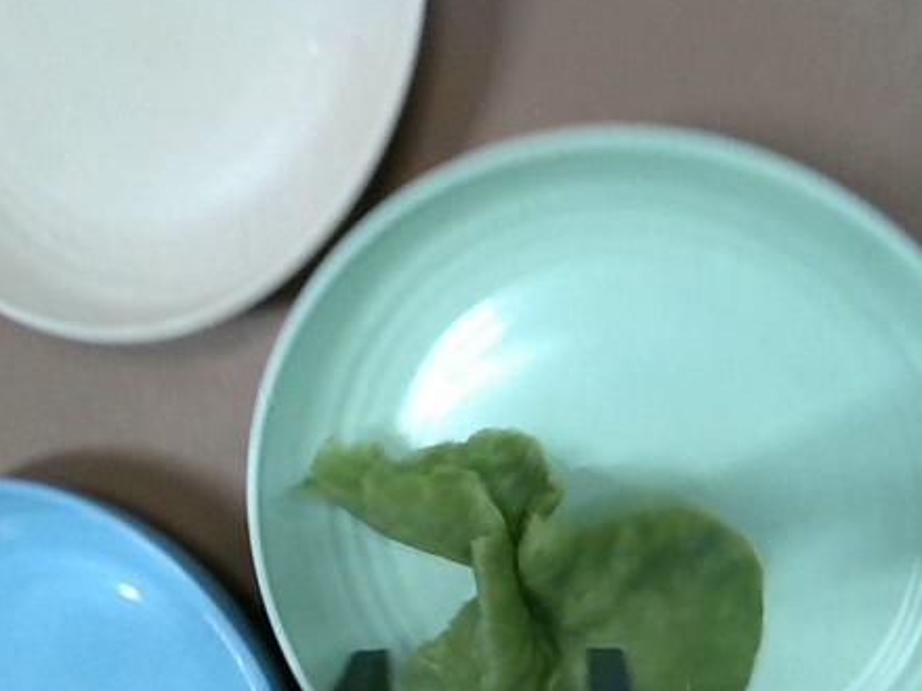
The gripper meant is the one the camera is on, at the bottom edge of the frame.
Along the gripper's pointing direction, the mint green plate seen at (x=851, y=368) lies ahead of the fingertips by four centimetres.
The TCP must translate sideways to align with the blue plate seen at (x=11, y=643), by eighteen centimetres to the left.
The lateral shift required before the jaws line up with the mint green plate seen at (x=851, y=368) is nine centimetres to the right.
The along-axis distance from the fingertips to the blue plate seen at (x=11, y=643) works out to twelve centimetres.
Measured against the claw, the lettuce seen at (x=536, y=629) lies right.
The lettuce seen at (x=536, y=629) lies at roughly twenty-one centimetres from the camera.
